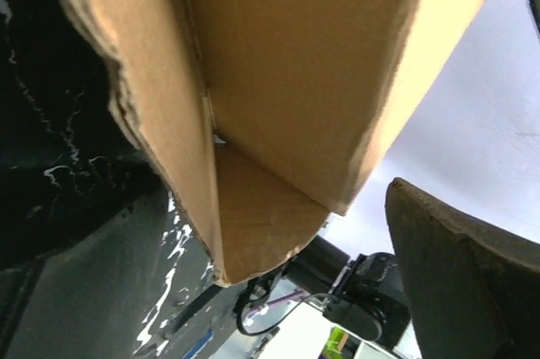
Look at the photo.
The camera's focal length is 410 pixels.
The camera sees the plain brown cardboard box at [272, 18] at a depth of 8.9 cm.
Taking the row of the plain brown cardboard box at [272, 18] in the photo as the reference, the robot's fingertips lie below it.
